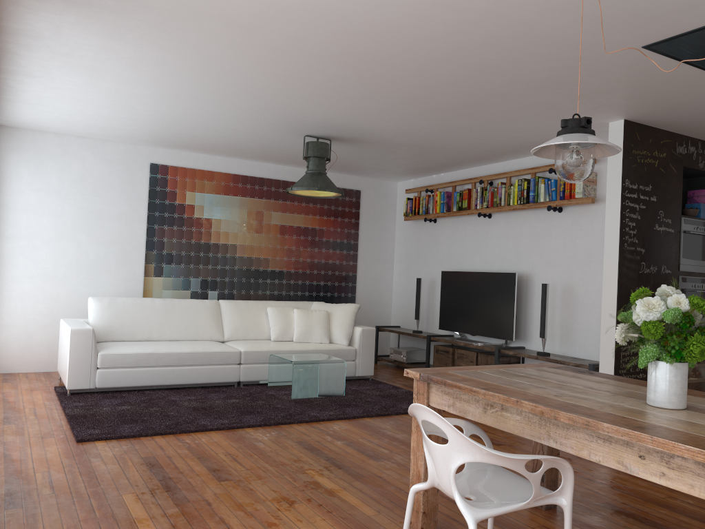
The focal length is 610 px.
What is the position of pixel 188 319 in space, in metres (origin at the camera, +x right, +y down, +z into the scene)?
(-1.69, 0.57, 6.28)

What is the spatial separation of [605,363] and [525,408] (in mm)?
3063

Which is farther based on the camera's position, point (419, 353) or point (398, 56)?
point (419, 353)

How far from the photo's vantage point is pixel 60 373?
5.72m

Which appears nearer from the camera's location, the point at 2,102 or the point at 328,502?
the point at 328,502

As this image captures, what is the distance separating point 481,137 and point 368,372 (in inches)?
109

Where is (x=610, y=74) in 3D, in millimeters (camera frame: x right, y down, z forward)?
(1632, -1200, 3864)

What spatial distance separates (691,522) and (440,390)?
1558 millimetres

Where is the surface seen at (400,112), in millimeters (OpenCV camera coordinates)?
(390, -1239, 4981)

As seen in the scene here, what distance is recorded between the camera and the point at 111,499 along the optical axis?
3.00m

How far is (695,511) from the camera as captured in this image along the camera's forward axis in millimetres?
3228

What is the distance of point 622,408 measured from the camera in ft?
7.08

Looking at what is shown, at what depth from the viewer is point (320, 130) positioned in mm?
5735

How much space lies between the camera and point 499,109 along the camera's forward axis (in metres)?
4.74

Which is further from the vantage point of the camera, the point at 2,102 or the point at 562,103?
the point at 2,102

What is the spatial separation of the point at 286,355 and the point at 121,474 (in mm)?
2683

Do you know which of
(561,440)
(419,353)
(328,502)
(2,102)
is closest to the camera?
(561,440)

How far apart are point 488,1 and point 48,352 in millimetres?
5617

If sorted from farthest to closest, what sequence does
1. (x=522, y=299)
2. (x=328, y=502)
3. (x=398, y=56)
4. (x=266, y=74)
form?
(x=522, y=299) > (x=266, y=74) > (x=398, y=56) > (x=328, y=502)

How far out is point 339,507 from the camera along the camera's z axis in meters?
3.04

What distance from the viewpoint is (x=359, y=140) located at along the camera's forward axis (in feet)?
20.0

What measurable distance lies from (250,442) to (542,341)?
3.07m

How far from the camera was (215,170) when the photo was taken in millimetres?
7283
